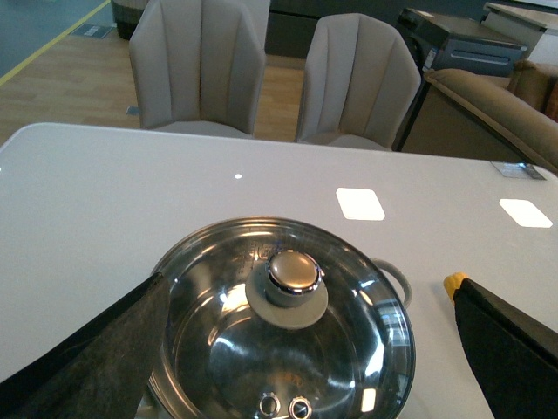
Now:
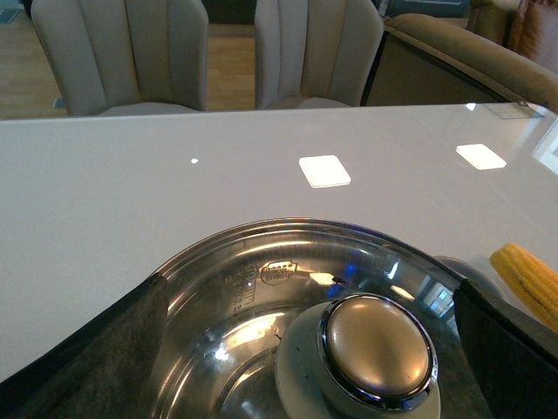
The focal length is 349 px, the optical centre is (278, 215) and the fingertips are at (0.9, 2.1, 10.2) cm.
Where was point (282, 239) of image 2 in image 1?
[275, 231]
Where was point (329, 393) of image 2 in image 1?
[268, 290]
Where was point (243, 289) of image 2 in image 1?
[245, 259]
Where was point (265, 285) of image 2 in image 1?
[260, 258]
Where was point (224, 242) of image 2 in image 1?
[237, 225]
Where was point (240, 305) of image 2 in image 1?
[243, 270]
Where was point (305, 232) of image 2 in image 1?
[292, 229]
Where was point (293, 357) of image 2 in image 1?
[256, 277]
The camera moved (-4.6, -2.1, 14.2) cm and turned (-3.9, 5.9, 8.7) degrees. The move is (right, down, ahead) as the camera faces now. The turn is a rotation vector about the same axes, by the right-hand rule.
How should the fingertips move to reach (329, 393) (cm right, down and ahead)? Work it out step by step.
Same point in image 1: (268, 290)
Lens distortion: small
Without the rotation = (268, 290) rotated by (3.9, -5.9, -8.7) degrees = (242, 269)
Disparity in y = 269 − 393 = -124 px
Pixels from centre = 269 − 215 = 54 px
Depth = (focal length × move down − pixels from centre × move ahead) / disparity = (349 × (-2.1) − 54 × 14.2) / (-124) = (-732.9 − 766.8) / (-124) = -1499.7 / (-124) = 12.1 cm
Right of the camera = (x − centre x) × depth / focal length = (329 − 278) × 12.1 / 349 = 1.8 cm
Down from the camera = (y − centre y) × depth / focal length = (393 − 215) × 12.1 / 349 = 6.2 cm
Offset = (right, down, depth) − fingertips = (1.8, 6.2, 12.1) − (0.9, 2.1, 10.2) = (0.9, 4.1, 1.9) cm
Would closing now pinch that exact spot? no
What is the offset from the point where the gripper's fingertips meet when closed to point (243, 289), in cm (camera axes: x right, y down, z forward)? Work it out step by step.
Same point in image 1: (245, 259)
Lens distortion: small
Without the rotation = (245, 259) rotated by (3.9, -5.9, -8.7) degrees = (214, 243)
Disparity in y = 243 − 289 = -46 px
Pixels from centre = 243 − 215 = 28 px
Depth = (focal length × move down − pixels from centre × move ahead) / disparity = (349 × (-2.1) − 28 × 14.2) / (-46) = (-732.9 − 397.6) / (-46) = -1130.5 / (-46) = 24.6 cm
Right of the camera = (x − centre x) × depth / focal length = (243 − 278) × 24.6 / 349 = -2.5 cm
Down from the camera = (y − centre y) × depth / focal length = (289 − 215) × 24.6 / 349 = 5.2 cm
Offset = (right, down, depth) − fingertips = (-2.5, 5.2, 24.6) − (0.9, 2.1, 10.2) = (-3.4, 3.1, 14.4) cm
Would closing now pinch that exact spot? no
